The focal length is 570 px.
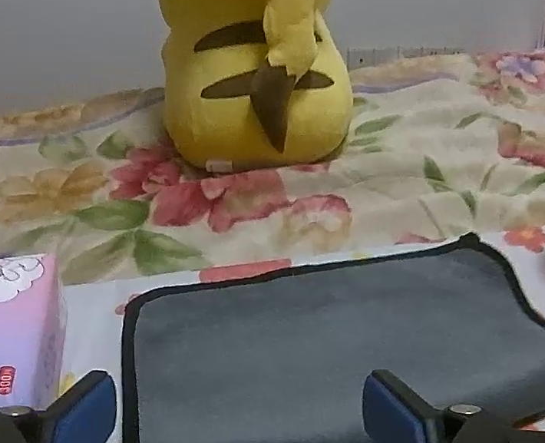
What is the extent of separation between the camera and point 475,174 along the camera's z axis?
2.154 ft

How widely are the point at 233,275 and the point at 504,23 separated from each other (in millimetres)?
1710

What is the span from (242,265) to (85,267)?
6.03 inches

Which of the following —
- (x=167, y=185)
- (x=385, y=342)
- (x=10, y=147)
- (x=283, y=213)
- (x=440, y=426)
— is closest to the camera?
(x=440, y=426)

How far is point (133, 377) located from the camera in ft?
1.13

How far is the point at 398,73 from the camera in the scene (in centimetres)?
94.5

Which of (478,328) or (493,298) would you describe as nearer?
(478,328)

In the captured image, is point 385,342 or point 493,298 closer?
point 385,342

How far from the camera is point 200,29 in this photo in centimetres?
63.5

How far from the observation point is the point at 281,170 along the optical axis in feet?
2.14

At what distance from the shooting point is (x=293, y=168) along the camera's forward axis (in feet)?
2.16

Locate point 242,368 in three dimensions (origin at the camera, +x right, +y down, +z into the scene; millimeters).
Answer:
(-18, 91, 348)

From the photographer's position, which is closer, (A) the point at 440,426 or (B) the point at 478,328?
(A) the point at 440,426

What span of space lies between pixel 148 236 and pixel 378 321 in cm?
26.2

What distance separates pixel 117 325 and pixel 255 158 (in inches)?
11.81

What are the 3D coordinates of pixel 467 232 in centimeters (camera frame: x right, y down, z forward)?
(19.2, 0.9, 54.3)

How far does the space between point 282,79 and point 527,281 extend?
32.2 cm

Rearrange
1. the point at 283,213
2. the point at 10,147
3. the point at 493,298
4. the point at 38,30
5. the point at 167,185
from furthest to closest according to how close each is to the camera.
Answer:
the point at 38,30, the point at 10,147, the point at 167,185, the point at 283,213, the point at 493,298

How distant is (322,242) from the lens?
538mm

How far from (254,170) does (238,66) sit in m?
0.12

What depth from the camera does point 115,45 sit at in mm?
1524

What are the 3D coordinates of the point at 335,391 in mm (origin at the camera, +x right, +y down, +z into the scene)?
(38, 100, 327)

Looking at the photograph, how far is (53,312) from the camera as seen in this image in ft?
1.19
